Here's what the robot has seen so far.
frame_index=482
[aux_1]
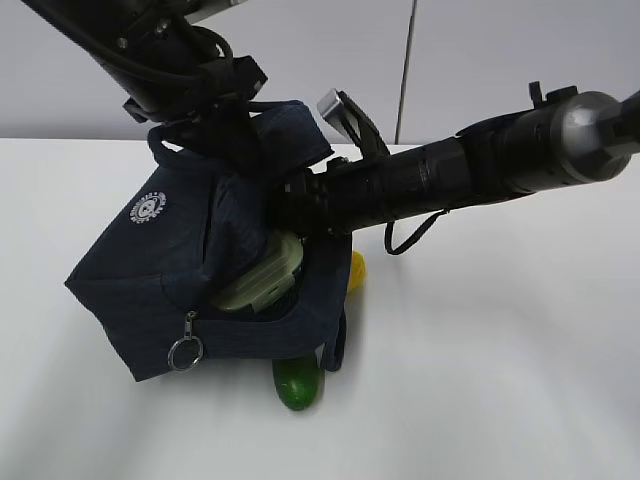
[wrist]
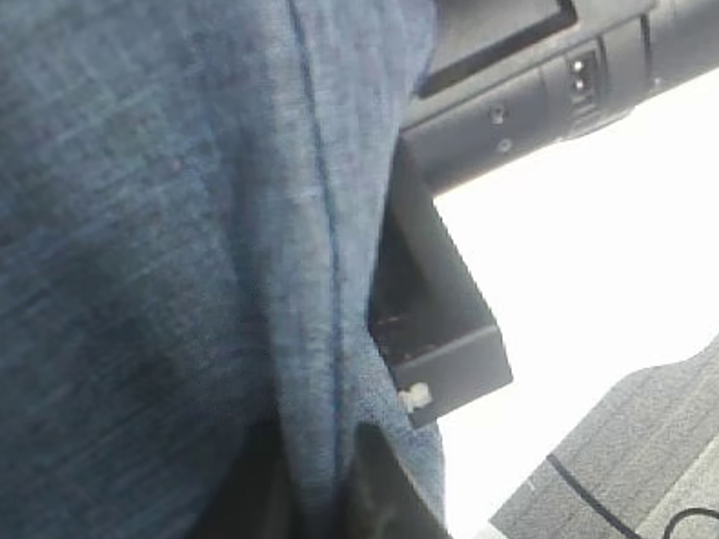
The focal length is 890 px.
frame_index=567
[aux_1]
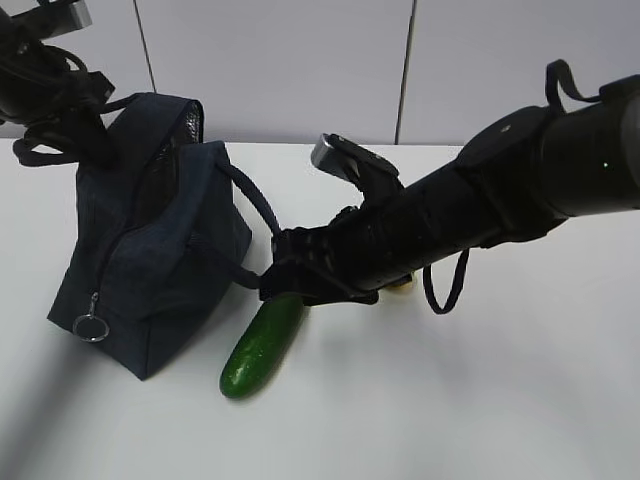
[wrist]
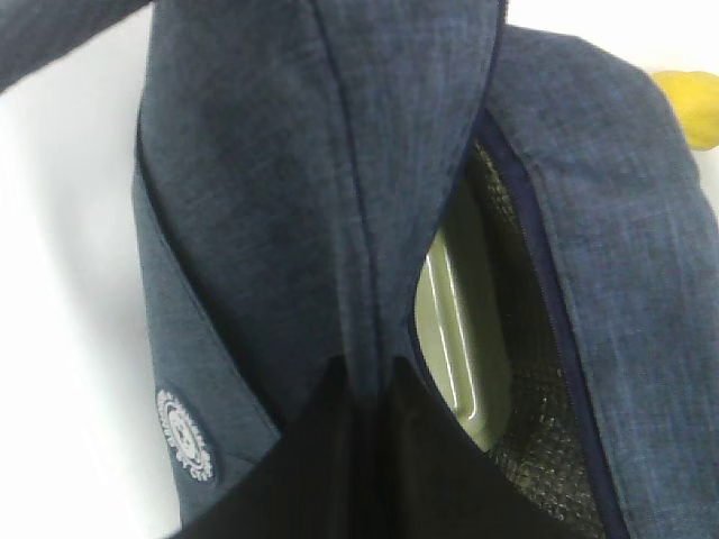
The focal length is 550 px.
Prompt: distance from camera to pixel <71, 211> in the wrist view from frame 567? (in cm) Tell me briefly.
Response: The camera is separated from pixel <71, 211> in the wrist view from frame 567 by 27.1 centimetres.

